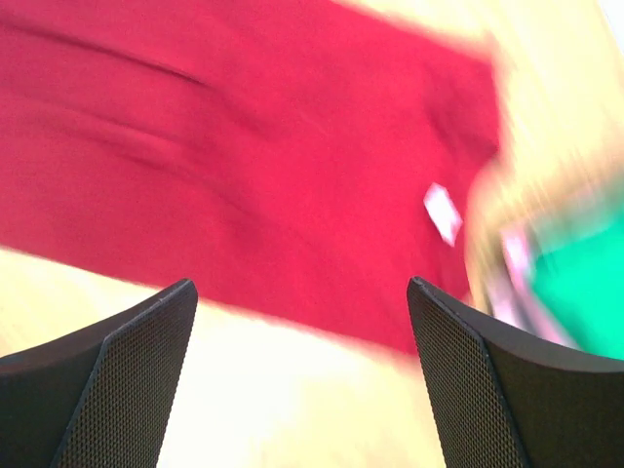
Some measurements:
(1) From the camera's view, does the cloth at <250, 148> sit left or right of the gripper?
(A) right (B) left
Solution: (B)
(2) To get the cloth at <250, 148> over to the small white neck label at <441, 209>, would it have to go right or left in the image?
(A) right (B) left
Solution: (A)
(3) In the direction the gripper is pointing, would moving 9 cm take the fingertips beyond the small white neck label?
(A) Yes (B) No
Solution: (B)
